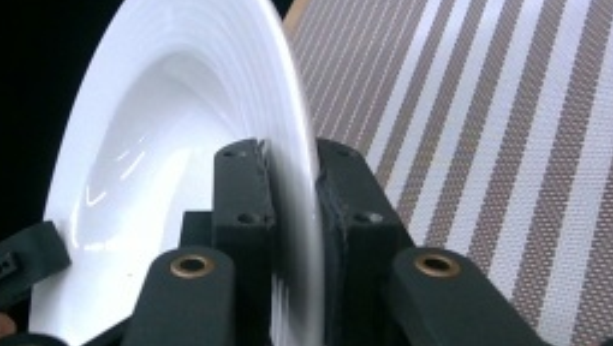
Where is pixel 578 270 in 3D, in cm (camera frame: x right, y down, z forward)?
(9.3, 3.4, 19.5)

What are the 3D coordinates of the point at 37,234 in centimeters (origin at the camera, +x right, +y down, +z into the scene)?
(-11.8, 2.7, 21.7)

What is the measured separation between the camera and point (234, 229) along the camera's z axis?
0.075m

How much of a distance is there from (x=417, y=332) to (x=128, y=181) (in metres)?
0.180

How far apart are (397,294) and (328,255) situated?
0.015m

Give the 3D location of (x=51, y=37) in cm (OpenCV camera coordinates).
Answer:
(-49.0, -26.1, 94.3)

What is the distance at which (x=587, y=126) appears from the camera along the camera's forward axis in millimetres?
221

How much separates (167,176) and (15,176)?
88.9 cm

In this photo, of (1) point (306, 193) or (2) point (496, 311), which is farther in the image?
(1) point (306, 193)

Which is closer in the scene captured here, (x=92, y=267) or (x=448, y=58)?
(x=92, y=267)

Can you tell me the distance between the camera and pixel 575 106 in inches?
9.02

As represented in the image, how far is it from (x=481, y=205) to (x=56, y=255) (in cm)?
18.5

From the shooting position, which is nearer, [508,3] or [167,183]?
[167,183]

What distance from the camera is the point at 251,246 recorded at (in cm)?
7.6

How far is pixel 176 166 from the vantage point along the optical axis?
19.9 centimetres

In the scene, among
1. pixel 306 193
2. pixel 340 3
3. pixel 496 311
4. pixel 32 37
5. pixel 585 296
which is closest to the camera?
pixel 496 311

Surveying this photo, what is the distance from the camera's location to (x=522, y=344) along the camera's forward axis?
0.059 m

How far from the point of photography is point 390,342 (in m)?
0.075

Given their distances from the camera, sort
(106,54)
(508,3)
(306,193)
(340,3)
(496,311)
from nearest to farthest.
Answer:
(496,311)
(306,193)
(106,54)
(508,3)
(340,3)

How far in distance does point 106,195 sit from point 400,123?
0.163 m

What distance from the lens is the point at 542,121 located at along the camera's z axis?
236mm

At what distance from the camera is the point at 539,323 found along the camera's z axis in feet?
0.639

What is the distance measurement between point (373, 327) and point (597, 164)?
165mm
